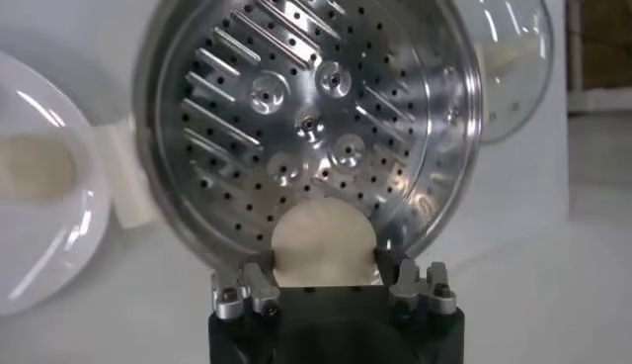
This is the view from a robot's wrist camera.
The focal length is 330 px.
**What distance separates the surface at (510, 93) from the camera (centimetres)?**
57.7

**What distance separates the surface at (23, 130) from the camera (centimetres)?**
37.7

**What distance separates the surface at (503, 75) from the camera (centimetres)?**
56.3

**What distance separates the surface at (396, 339) from the camera (centimetres)?**
13.2

**What distance separates the surface at (266, 33) from the camera (centimetres)?**
30.3

**What distance separates the surface at (530, 237) from the camera (centimetres)?**
65.5

